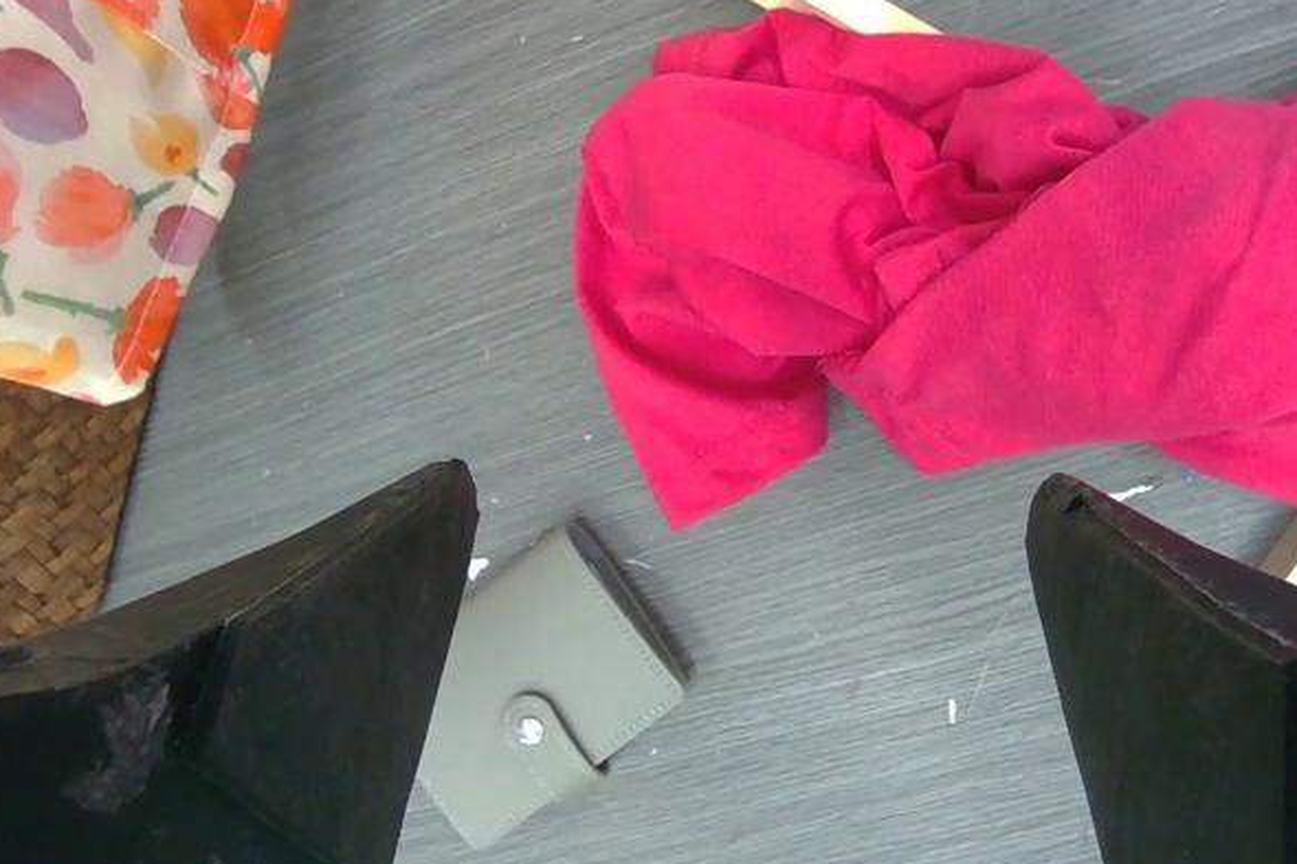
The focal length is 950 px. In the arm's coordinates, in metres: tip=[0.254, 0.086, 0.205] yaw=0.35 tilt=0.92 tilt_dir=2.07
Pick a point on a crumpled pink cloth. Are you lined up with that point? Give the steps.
Crumpled pink cloth: at (1164, 258)
Going straight down, the gripper lands at: (859, 444)
Offset right in the picture ≈ 0.087 m
Offset up in the picture ≈ 0.051 m
Picture right, in the arm's axes = (cos(yaw), sin(yaw)) = (cos(0.35), sin(0.35)) = (0.939, 0.343)
Picture up, in the arm's axes = (-sin(yaw), cos(yaw)) = (-0.343, 0.939)
Move = offset right * picture right + offset up * picture up = 0.087 * (0.939, 0.343) + 0.051 * (-0.343, 0.939) = (0.064, 0.078) m
New position = tip + move = (0.254, 0.086) + (0.064, 0.078) = (0.318, 0.164) m
Length of the move = sqrt(0.064^2 + 0.078^2) = 0.101 m
Lined up (within 0.02 m)? 0.101 >= 0.02, so no
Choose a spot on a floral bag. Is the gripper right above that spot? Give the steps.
Floral bag: at (42, 104)
Going straight down, the gripper lands at: (859, 444)
Offset right in the picture ≈ -0.191 m
Offset up in the picture ≈ 0.091 m
Picture right, in the arm's axes = (cos(yaw), sin(yaw)) = (cos(0.35), sin(0.35)) = (0.939, 0.343)
Picture up, in the arm's axes = (-sin(yaw), cos(yaw)) = (-0.343, 0.939)
Move = offset right * picture right + offset up * picture up = -0.191 * (0.939, 0.343) + 0.091 * (-0.343, 0.939) = (-0.211, 0.020) m
New position = tip + move = (0.254, 0.086) + (-0.211, 0.020) = (0.043, 0.106) m
Length of the move = sqrt((-0.211)^2 + 0.020^2) = 0.212 m
Lined up (within 0.02 m)? 0.212 >= 0.02, so no
